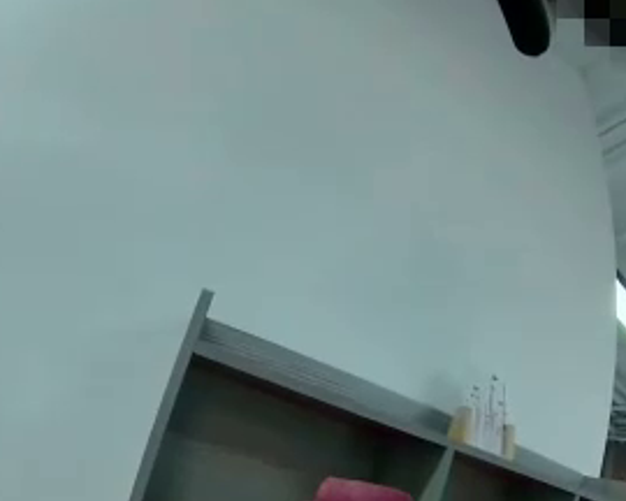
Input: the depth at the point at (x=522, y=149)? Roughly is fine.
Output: ~35 in.
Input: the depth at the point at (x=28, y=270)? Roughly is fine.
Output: ~15 in.
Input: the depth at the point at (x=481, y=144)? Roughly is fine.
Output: ~32 in.
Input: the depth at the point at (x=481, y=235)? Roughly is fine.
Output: ~27 in.
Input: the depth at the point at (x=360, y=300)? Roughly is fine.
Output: ~21 in.
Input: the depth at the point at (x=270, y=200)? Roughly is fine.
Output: ~21 in.
